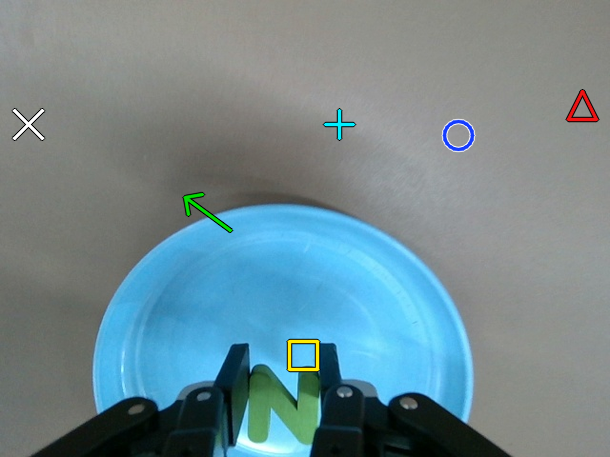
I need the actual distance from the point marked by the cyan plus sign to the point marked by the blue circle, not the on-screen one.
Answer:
0.062 m
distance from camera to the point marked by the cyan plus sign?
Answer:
0.190 m
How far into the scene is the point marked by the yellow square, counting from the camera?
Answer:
0.207 m
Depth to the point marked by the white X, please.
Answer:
0.191 m
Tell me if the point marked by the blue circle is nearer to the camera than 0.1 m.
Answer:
no
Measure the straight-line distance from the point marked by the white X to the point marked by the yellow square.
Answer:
0.192 m
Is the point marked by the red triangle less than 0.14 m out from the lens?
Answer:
no
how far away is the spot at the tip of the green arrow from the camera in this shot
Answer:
0.197 m
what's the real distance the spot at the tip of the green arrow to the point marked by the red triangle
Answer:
0.212 m
